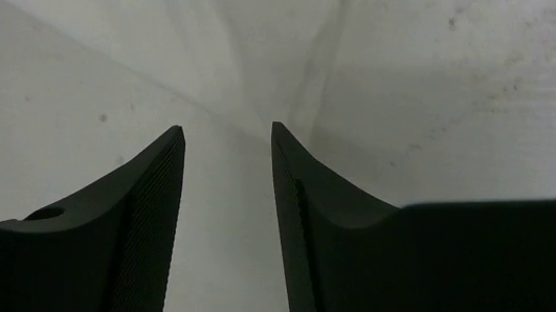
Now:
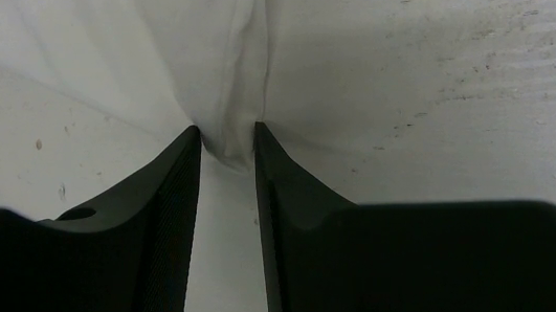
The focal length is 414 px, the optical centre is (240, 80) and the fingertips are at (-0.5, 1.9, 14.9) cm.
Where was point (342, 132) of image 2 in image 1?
[384, 131]
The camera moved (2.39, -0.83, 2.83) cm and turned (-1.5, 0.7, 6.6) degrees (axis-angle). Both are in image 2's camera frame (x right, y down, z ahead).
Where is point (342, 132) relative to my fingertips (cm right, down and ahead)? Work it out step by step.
In image 1: (384, 131)
Lens distortion: small
With the camera's turn undone = (384, 131) rotated by (1.5, -0.7, -6.6) degrees = (382, 103)
Shift in x = 382 - 342 = 40 px
Pixels from centre = 382 - 240 = 142 px
Depth = (focal length * move right - pixels from centre * move ahead) / shift = (414 * 2.39 - 142 * 2.83) / 40 = (989.46 - 401.86) / 40 = 587.6 / 40 = 14.7 cm
Right of the camera = (x - centre x) * depth / focal length = (342 - 240) * 14.7 / 414 = 3.6 cm
Down from the camera = (y - centre y) * depth / focal length = (132 - 80) * 14.7 / 414 = 1.8 cm
From the fingertips = (right, down, depth) - fingertips = (3.6, 1.8, 14.7) - (-0.5, 1.9, 14.9) = (4.1, -0.1, -0.2) cm
Between the fingers? maybe
